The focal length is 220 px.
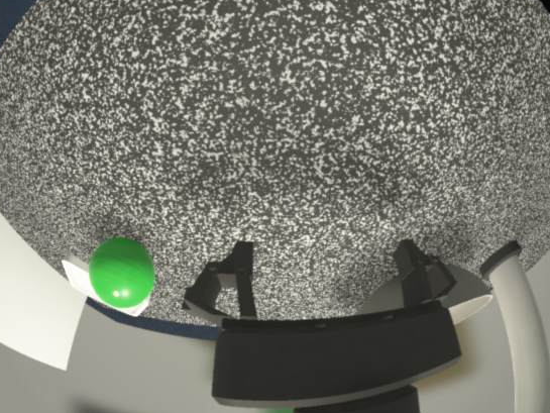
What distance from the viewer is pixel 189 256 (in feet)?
0.630

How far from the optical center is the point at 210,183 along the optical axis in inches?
5.16

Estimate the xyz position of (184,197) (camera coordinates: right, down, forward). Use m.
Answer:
(-0.062, -0.007, 0.139)

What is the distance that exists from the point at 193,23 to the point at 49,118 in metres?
0.124

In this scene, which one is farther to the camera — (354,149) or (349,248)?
(349,248)

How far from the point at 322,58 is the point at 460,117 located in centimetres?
9.3

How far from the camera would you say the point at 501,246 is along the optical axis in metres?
0.196

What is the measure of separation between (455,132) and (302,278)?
191 millimetres

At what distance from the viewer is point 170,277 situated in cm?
22.6

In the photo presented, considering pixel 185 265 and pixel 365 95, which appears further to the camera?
pixel 185 265

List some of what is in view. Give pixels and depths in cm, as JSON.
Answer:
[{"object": "ball", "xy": [121, 273], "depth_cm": 13.3}]

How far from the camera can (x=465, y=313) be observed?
19.5 cm

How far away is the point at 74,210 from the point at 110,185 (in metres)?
0.078

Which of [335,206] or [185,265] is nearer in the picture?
[335,206]

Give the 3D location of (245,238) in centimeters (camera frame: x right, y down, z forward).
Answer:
(-2.3, 2.6, 17.0)

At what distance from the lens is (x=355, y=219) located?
0.154 m

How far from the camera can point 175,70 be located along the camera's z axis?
8.2 cm

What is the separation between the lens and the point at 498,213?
5.79 inches
